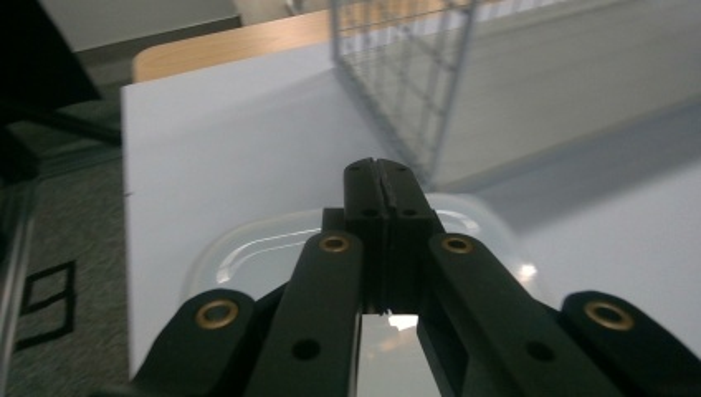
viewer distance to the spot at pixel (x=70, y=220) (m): 1.032
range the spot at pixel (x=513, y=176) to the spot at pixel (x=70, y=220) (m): 1.219
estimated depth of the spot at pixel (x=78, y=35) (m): 1.319
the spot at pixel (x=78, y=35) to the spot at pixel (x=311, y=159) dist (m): 1.563
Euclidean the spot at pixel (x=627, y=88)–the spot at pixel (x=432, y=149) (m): 0.169
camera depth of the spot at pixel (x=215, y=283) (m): 0.193
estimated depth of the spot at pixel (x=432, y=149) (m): 0.230
